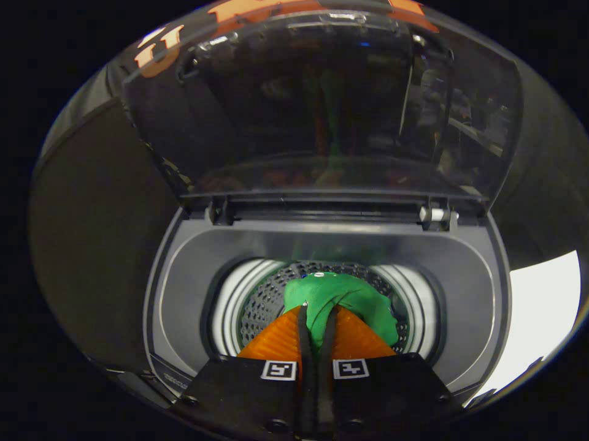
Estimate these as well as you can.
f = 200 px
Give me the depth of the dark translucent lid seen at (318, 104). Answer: ~0.139 meters
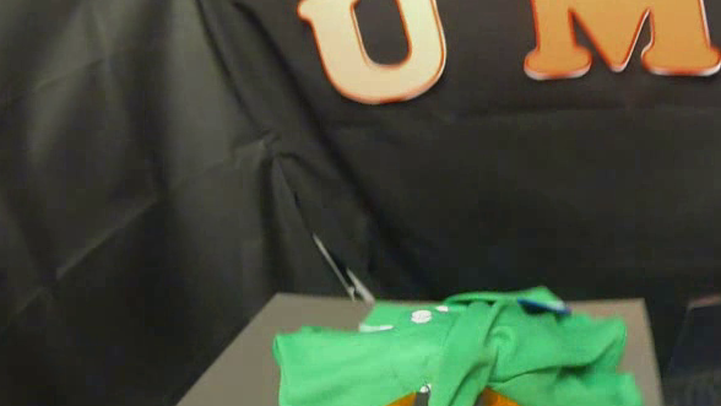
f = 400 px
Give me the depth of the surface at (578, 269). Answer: ~0.832 meters
